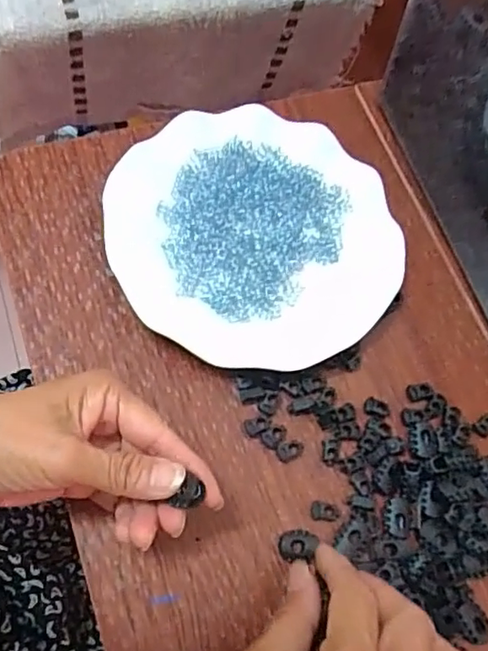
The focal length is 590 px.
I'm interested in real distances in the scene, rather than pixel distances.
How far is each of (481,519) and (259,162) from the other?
0.856ft

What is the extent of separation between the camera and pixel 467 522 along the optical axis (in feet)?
1.119

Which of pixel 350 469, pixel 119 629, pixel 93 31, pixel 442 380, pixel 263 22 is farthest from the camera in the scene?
pixel 263 22

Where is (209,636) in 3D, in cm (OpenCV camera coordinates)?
(-1.9, 16.7, 31.2)

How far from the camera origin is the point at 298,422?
1.184 feet

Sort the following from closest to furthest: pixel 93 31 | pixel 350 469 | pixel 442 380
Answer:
1. pixel 350 469
2. pixel 442 380
3. pixel 93 31

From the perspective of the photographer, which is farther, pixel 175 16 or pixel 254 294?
pixel 175 16

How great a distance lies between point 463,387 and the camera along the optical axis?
1.287 ft

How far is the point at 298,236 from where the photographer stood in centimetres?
39.9

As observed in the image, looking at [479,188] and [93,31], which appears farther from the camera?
[93,31]

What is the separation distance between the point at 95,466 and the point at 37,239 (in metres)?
0.179

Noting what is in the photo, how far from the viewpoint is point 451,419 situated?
0.375 metres

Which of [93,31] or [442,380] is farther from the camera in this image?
[93,31]

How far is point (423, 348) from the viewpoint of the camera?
39.7 centimetres

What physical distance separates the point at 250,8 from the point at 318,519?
1.423 feet

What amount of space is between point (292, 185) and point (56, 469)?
0.803ft

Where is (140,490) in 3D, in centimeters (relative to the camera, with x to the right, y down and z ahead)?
(-4.9, 7.8, 27.3)

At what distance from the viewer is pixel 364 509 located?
0.343 metres

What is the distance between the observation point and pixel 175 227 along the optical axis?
386 mm

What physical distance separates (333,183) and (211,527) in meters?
0.236

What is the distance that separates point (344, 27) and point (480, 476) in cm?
44.0

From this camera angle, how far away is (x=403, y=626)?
0.865ft

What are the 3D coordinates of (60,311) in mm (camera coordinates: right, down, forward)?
(-115, -8, 361)
